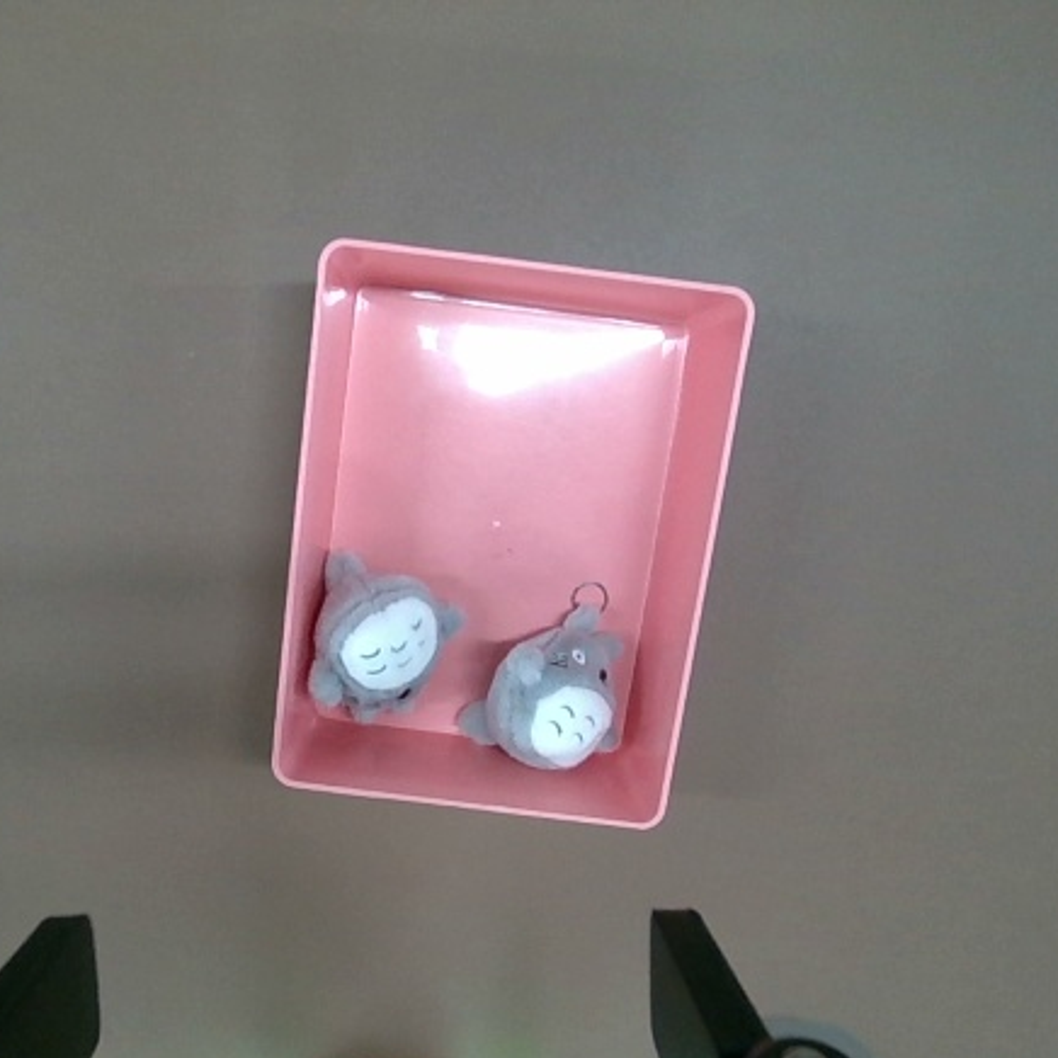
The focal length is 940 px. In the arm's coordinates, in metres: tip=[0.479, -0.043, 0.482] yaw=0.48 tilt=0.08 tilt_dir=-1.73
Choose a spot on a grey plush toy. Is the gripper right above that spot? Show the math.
Grey plush toy: at (384, 629)
Where the gripper would land: (446, 545)
Error right in the picture: about -0.037 m
Error up in the picture: about -0.044 m
Picture right, in the arm's axes = (cos(yaw), sin(yaw)) = (cos(0.48), sin(0.48)) = (0.887, 0.462)
Picture up, in the arm's axes = (-sin(yaw), cos(yaw)) = (-0.462, 0.887)
Move = error right * picture right + error up * picture up = -0.037 * (0.887, 0.462) + (-0.044) * (-0.462, 0.887) = (-0.012, -0.056) m
New position = tip + move = (0.479, -0.043) + (-0.012, -0.056) = (0.467, -0.099) m
Length of the move = sqrt((-0.012)^2 + (-0.056)^2) = 0.057 m
Lined up (within 0.02 m)? 0.057 >= 0.02, so no
